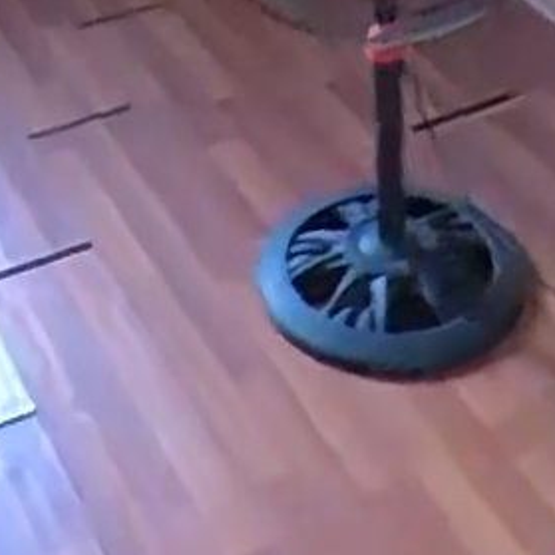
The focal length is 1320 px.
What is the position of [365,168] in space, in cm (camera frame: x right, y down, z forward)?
(14.9, -18.7, 224.2)

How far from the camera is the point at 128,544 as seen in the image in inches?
61.24

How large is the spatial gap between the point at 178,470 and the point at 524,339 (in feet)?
1.69

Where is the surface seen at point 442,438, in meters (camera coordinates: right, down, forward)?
(0.213, 0.207, 1.719)

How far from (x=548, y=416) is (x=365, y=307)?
0.29 m

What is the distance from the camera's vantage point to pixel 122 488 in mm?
1582

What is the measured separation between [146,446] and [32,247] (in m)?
0.46

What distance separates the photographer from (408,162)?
1883mm

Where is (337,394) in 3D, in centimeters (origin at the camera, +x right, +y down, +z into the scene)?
(7.9, 15.5, 175.6)

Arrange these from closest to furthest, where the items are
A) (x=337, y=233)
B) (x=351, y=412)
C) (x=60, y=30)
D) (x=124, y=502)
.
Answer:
1. (x=124, y=502)
2. (x=351, y=412)
3. (x=337, y=233)
4. (x=60, y=30)

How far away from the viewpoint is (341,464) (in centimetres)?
168.3

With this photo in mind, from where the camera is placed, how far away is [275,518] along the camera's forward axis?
1.61 meters

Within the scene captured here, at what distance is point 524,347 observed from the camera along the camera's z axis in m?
1.81

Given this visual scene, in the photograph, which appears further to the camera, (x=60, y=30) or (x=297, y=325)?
(x=60, y=30)

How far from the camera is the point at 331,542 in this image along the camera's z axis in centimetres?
160.2

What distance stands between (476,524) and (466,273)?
1.213ft

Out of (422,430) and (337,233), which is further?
(337,233)

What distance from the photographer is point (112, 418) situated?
5.486 feet

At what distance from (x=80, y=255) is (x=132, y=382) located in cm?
30.4

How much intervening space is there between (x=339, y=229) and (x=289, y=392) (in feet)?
0.96

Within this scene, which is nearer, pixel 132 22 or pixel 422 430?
pixel 422 430

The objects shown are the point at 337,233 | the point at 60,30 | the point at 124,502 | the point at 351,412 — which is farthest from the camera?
the point at 60,30

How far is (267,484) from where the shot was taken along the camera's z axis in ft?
5.37
